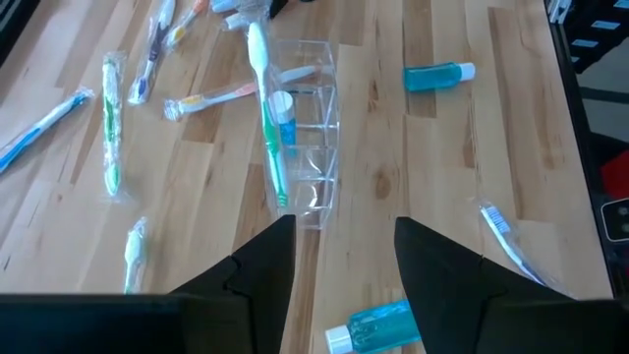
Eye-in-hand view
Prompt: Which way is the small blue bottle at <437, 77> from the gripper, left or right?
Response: right

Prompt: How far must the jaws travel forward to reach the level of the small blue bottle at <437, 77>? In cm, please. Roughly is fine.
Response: around 33 cm

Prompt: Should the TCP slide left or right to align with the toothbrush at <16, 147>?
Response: left

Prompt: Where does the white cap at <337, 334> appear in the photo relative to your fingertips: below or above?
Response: below

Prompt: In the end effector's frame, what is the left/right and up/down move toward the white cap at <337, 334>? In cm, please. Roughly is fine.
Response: 1 cm right, 18 cm down

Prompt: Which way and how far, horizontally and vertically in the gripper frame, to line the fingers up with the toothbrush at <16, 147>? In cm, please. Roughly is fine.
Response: 33 cm left, 3 cm down

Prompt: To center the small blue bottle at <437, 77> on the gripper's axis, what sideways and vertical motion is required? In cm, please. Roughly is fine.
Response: 14 cm right, 4 cm up

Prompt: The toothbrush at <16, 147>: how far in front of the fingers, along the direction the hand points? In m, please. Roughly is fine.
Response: around 0.23 m

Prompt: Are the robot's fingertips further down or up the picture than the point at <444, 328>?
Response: up

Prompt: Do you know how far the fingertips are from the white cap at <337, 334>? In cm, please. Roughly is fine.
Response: around 22 cm

